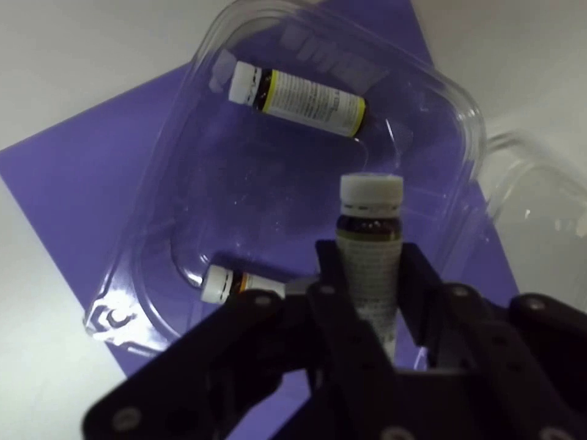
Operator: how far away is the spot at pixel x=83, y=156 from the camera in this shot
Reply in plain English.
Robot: It's about 25.4 cm away.
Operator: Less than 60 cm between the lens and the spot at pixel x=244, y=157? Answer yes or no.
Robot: yes
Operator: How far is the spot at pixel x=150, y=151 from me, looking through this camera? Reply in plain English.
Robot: About 26.1 cm.
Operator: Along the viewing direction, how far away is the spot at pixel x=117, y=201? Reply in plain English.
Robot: Somewhere near 26.2 cm.
